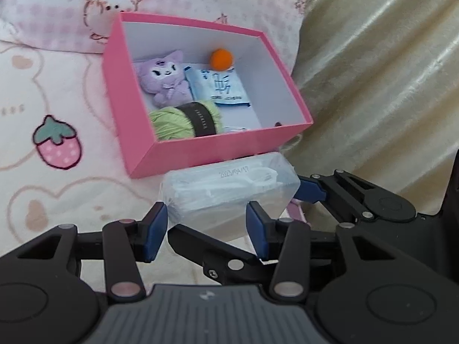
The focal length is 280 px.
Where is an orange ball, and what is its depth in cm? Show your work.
Pixel: (221, 58)
Opposite edges: (209, 59), (233, 59)
Apparent size = 233 - 209 = 24 px
Real size ≈ 4.5 cm
Depth = focal length × real size / apparent size = 280 × 4.5 / 24 = 52.5 cm
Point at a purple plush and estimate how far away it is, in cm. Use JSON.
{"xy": [164, 78], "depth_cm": 41.7}
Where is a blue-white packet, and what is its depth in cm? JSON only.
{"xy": [219, 88], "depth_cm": 49.3}
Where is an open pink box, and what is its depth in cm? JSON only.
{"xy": [128, 108], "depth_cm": 32.5}
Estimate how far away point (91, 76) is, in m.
0.395
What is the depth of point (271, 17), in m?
0.547
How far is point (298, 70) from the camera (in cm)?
83.5
